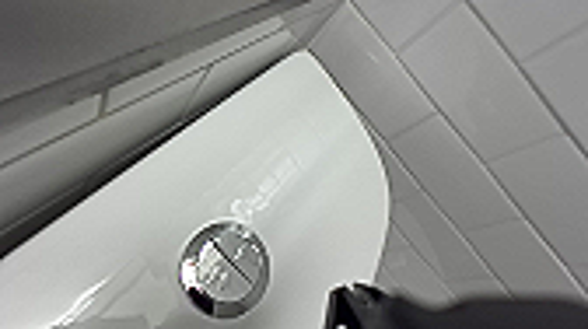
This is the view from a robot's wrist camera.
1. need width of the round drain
5.8 centimeters
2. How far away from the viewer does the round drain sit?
20.7 centimeters
